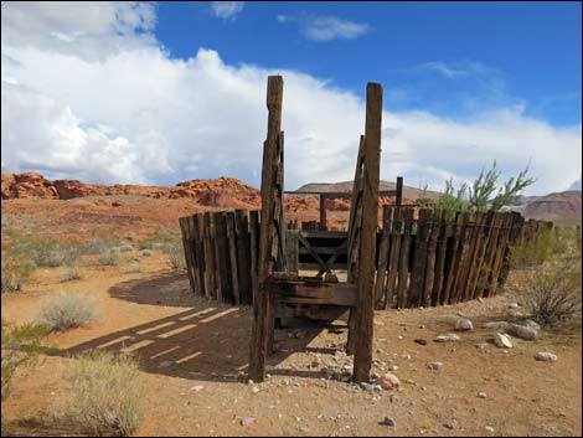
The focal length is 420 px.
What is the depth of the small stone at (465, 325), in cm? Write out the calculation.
Edges: (454, 325), (473, 325)
Actual size: about 23.7 cm
Size in pixels = 473 - 454 = 19 px
Depth = focal length * actual size / size in pixels = 420 * 23.7 / 19 = 523.9 cm
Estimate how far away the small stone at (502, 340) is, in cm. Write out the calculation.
Edges: (493, 340), (511, 340)
Actual size: about 20.3 cm
Size in pixels = 511 - 493 = 18 px
Depth = focal length * actual size / size in pixels = 420 * 20.3 / 18 = 473.7 cm
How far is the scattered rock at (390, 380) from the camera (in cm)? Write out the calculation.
Edges: (378, 381), (400, 381)
Actual size: about 20.1 cm
Size in pixels = 400 - 378 = 22 px
Depth = focal length * actual size / size in pixels = 420 * 20.1 / 22 = 383.7 cm
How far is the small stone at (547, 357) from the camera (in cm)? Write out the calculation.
Edges: (534, 355), (557, 357)
Actual size: about 23.3 cm
Size in pixels = sqrt((557 - 534)^2 + (357 - 355)^2) = 23 px
Depth = focal length * actual size / size in pixels = 420 * 23.3 / 23 = 425.5 cm
